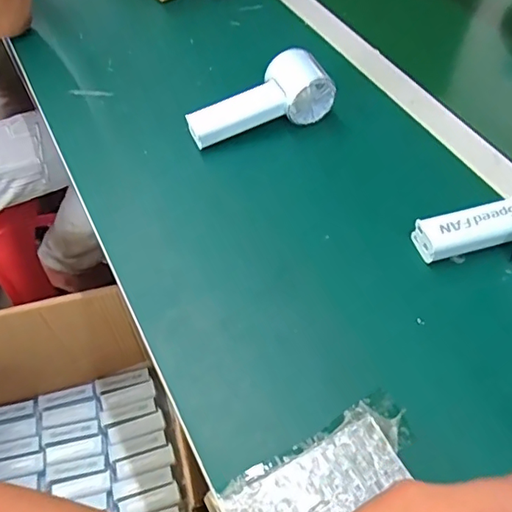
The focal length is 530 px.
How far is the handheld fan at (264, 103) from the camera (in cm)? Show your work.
Opposite edges: (199, 150), (323, 69)
True span ≈ 15.0 cm
Span in the image = √((323 - 199)² + (150 - 69)²) = 148 px
Depth = focal length · true span / span in the image = 530 · 15.0 / 148 = 53.7 cm
